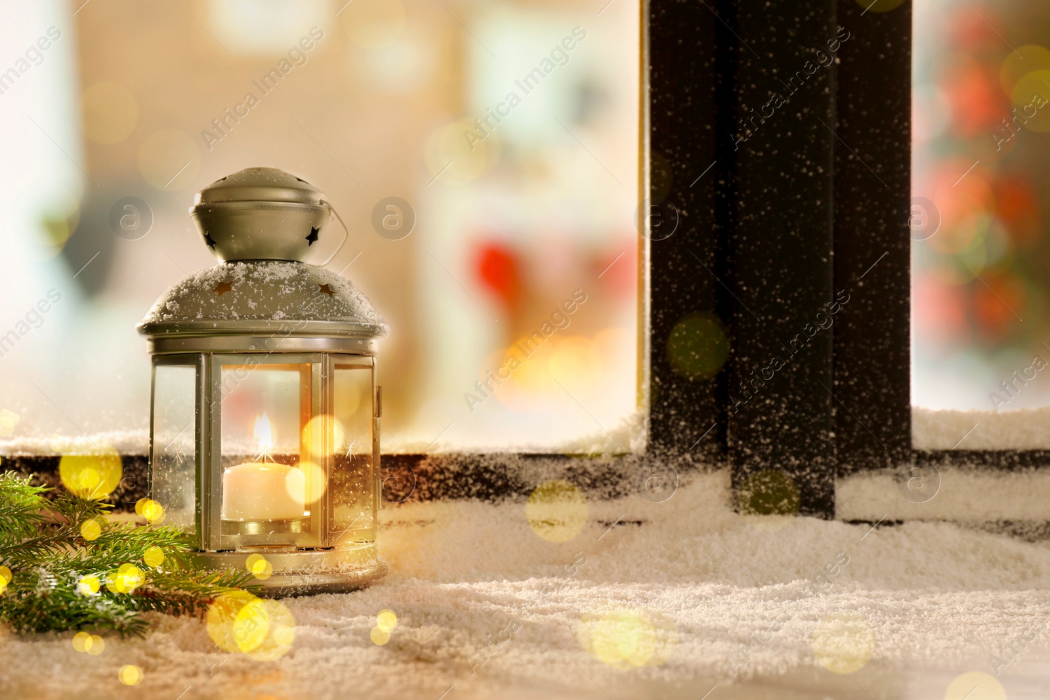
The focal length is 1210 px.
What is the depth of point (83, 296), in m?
0.75
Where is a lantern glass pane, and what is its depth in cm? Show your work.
Location: (352, 458)
Edges: (350, 544), (352, 365)
Span in the image = sqrt((352 - 350)^2 + (544 - 365)^2) = 179 px
True span ≈ 9.6 cm
Depth = focal length * true span / span in the image = 1210 * 9.6 / 179 = 64.9 cm
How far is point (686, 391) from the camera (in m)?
0.76
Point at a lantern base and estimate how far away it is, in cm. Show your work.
Location: (304, 568)
Edges: (193, 561), (384, 570)
Span in the image = sqrt((384 - 193)^2 + (570 - 561)^2) = 191 px
True span ≈ 9.5 cm
Depth = focal length * true span / span in the image = 1210 * 9.5 / 191 = 60.2 cm
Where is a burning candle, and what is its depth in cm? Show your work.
Location: (262, 485)
Edges: (262, 519), (266, 414)
Span in the image = sqrt((266 - 262)^2 + (519 - 414)^2) = 105 px
True span ≈ 5.3 cm
Depth = focal length * true span / span in the image = 1210 * 5.3 / 105 = 61.1 cm
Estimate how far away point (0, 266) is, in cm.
75.0
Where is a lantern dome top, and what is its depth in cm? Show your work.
Location: (264, 304)
Edges: (155, 304), (371, 304)
Span in the image = 371 - 155 = 216 px
True span ≈ 10.8 cm
Depth = focal length * true span / span in the image = 1210 * 10.8 / 216 = 60.5 cm
